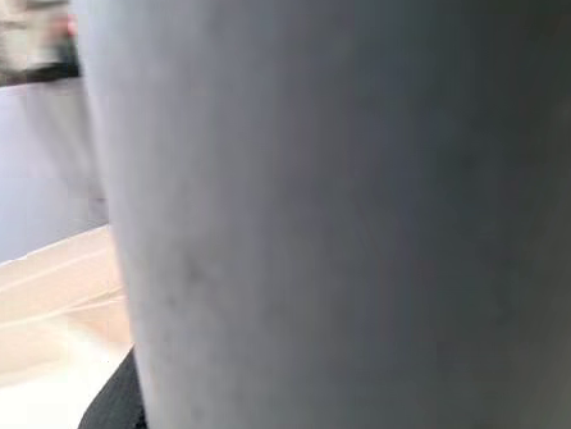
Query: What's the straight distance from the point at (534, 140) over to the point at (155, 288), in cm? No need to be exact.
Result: Taking depth into account, the point at (534, 140) and the point at (155, 288) are 4 cm apart.
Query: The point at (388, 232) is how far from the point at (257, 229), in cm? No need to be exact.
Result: Between the point at (257, 229) and the point at (388, 232), the distance is 1 cm.
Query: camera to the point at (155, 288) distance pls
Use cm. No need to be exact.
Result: The point at (155, 288) appears at a camera distance of 5 cm.
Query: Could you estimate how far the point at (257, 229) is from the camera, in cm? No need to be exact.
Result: The camera sees the point at (257, 229) at a depth of 5 cm.
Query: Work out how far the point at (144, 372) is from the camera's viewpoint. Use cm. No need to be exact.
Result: The distance between the lens and the point at (144, 372) is 6 cm.
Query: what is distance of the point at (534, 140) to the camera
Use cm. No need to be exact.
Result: The camera's distance to the point at (534, 140) comes out to 4 cm.
